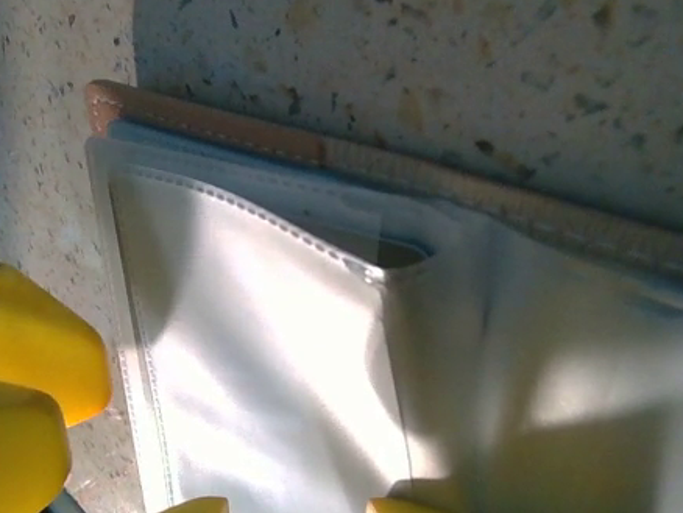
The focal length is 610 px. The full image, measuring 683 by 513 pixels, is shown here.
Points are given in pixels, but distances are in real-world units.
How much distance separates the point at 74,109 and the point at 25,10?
2.5 cm

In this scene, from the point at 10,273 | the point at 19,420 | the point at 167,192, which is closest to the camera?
the point at 19,420

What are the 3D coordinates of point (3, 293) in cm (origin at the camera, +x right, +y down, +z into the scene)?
(-6.4, 0.7, 11.0)

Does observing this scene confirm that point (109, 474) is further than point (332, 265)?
Yes

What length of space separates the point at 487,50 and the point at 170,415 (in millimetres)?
97

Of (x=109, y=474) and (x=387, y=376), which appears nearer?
(x=387, y=376)

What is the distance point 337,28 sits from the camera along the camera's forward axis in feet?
0.249

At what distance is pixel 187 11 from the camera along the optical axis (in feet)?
0.312

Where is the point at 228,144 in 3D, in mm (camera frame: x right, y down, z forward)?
(-17, -17, 94)

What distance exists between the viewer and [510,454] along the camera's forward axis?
0.072 m

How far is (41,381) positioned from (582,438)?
0.295 ft

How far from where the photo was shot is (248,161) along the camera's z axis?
0.088m

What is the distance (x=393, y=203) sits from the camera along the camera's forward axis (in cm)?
7.3

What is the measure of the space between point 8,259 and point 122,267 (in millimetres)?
116

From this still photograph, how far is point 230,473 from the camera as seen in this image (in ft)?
0.383

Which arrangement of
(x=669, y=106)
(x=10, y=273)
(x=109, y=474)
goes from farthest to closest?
(x=109, y=474) → (x=10, y=273) → (x=669, y=106)

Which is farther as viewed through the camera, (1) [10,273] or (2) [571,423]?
(1) [10,273]

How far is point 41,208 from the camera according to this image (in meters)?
0.167

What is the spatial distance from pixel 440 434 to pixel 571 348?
0.022 m

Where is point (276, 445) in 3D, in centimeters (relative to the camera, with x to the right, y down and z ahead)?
(-1.1, 3.2, 10.2)

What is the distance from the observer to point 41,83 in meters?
0.140

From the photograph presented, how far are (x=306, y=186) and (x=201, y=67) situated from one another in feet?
0.105

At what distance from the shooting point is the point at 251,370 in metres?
0.100
